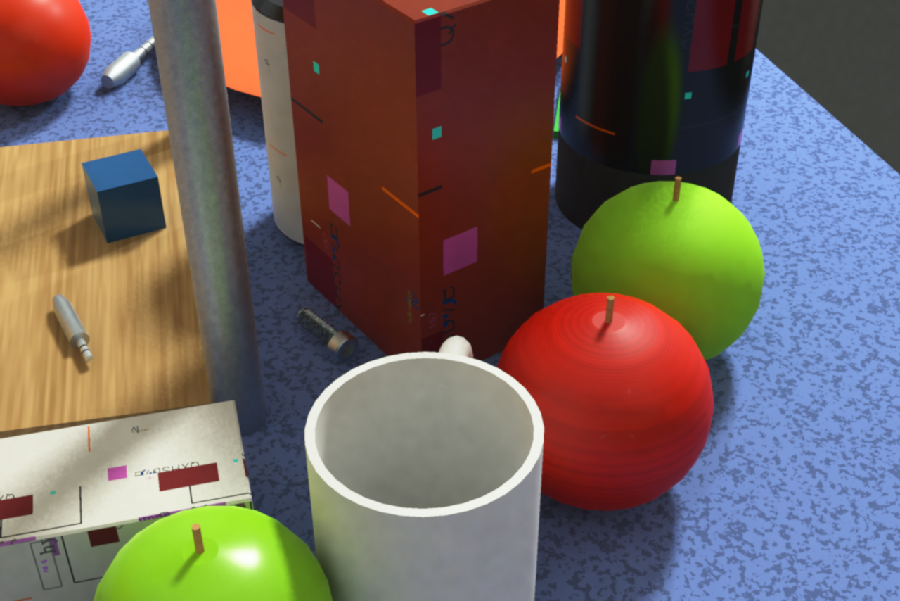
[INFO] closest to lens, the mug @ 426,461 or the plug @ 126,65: The mug.
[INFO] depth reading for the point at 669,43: 53.9 cm.
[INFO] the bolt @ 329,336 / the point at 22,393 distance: 12.5 cm.
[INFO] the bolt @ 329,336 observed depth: 53.5 cm.
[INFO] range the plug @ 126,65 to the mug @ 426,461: 39.2 cm.
